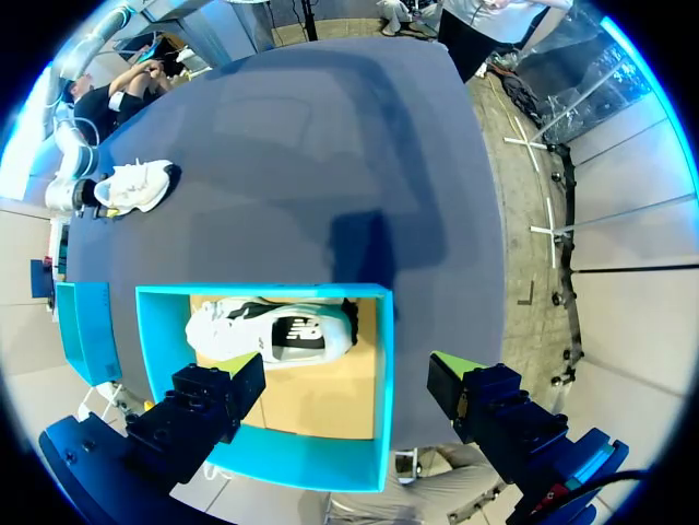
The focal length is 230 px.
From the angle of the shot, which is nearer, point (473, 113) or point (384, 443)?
point (384, 443)

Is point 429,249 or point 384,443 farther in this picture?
point 429,249

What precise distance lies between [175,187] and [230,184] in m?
0.171

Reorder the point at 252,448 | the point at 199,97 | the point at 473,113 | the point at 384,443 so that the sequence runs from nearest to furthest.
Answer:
the point at 384,443, the point at 252,448, the point at 473,113, the point at 199,97

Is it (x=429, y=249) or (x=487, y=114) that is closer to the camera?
(x=429, y=249)

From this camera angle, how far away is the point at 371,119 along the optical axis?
373mm

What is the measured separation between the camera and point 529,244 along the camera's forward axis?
1082 mm

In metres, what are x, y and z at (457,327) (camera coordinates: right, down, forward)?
(0.185, 0.101, 0.351)

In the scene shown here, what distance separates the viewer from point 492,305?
348 mm

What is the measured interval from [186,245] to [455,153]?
1.833ft

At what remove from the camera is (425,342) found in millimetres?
353

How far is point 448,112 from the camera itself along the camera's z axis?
365 millimetres

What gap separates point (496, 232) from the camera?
13.85 inches

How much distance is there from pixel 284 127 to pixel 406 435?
0.642 meters

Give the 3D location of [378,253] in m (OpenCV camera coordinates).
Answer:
(0.049, -0.023, 0.363)

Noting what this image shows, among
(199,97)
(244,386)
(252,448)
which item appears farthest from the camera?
(199,97)

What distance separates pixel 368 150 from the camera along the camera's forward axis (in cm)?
37.1

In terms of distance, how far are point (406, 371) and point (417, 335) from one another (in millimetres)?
66

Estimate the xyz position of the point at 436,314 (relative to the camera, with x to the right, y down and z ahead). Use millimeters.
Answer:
(145, 77, 354)

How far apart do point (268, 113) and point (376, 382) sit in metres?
0.557

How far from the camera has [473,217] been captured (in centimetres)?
35.5

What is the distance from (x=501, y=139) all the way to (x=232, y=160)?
1.586 meters

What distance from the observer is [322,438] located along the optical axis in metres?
0.349
